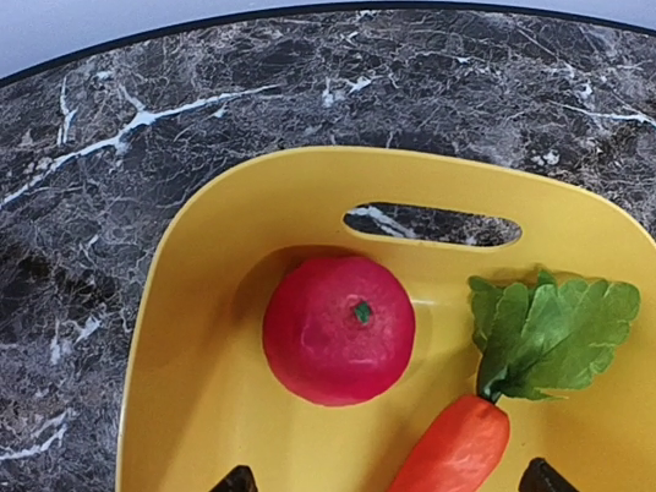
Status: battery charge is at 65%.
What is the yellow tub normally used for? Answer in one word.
Storage
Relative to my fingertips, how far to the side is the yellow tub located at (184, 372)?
left: 8.0 cm
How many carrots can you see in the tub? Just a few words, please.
One carrot
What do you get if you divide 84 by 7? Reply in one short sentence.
84 divided by 7 is 12.
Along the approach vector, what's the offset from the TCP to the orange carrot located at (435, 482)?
~6.3 cm
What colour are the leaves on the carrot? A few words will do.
Green
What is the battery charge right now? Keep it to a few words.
65%
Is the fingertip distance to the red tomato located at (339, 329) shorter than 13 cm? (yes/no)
yes
